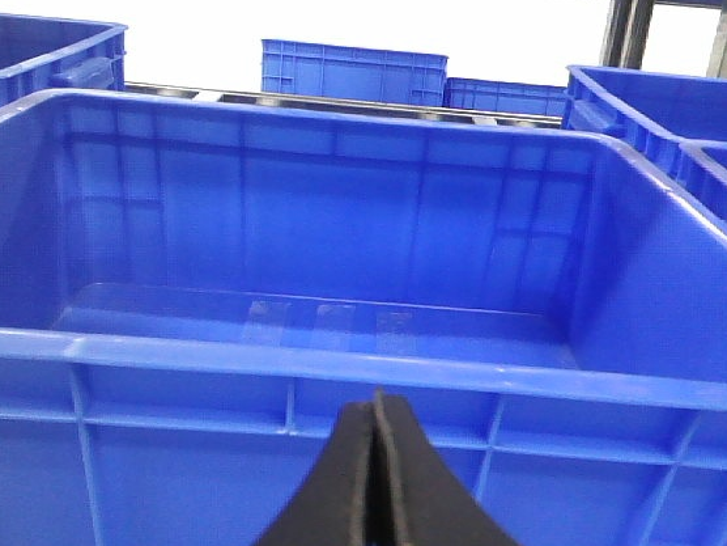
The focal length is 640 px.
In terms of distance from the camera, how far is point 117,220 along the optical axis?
0.52 metres

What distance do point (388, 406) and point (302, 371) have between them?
0.308 ft

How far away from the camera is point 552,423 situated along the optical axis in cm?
21.6

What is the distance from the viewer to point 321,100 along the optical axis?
118.9 cm

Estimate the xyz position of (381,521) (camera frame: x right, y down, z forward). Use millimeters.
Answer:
(3, 37, 96)

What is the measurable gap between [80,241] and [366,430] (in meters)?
0.47

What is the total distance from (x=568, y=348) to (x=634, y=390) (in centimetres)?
32.0

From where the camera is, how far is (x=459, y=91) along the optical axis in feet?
5.64

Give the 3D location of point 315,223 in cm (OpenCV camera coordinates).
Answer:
(-3.8, -4.0, 51.5)

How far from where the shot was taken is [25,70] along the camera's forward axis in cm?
53.2

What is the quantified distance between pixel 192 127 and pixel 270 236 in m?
0.10

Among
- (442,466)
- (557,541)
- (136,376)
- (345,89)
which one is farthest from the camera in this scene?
(345,89)

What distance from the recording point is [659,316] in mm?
381

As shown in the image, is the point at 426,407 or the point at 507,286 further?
the point at 507,286

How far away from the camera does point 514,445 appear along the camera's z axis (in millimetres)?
218

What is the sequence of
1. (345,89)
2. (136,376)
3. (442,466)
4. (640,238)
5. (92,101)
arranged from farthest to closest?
(345,89), (92,101), (640,238), (136,376), (442,466)

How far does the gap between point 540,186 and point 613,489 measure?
31.0 cm

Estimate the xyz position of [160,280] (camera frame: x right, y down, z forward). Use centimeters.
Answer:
(-17.0, 0.7, 54.0)

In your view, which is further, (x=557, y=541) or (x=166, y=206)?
(x=166, y=206)

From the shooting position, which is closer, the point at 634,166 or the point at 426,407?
the point at 426,407

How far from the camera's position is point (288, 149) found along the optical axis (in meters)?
0.49

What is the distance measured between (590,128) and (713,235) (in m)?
0.36

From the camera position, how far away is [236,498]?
0.768ft
